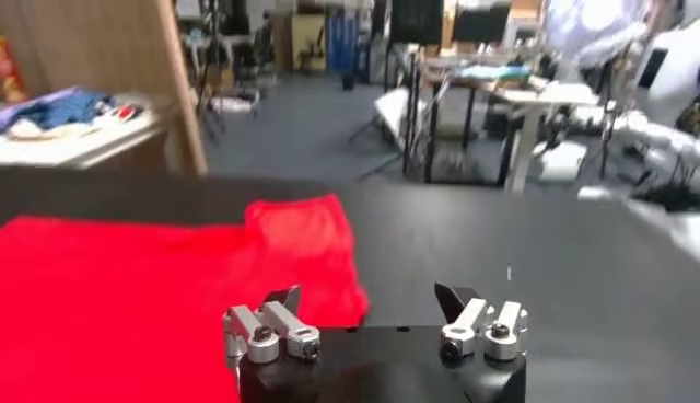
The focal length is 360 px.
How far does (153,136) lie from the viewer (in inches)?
47.34

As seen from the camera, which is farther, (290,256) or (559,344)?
(290,256)

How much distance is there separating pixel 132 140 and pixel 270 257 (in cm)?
84.2

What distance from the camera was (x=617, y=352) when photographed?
0.349 m

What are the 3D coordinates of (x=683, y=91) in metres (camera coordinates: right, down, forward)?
(1.264, -0.444, 1.363)

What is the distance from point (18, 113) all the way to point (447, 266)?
1.126 metres

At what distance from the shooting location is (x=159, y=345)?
0.346 m

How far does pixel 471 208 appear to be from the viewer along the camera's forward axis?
62.1 cm

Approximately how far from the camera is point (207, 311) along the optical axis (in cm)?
38.7

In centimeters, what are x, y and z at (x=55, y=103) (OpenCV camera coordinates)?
(-82.4, -29.0, 99.0)

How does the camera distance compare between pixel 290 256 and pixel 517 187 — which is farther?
pixel 517 187

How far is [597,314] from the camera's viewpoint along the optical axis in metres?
0.396

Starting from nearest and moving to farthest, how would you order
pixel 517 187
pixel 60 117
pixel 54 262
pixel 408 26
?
pixel 54 262 < pixel 60 117 < pixel 517 187 < pixel 408 26

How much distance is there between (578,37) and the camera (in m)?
1.294

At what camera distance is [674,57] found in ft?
4.566

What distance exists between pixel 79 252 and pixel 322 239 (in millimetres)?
326

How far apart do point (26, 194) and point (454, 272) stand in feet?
2.460
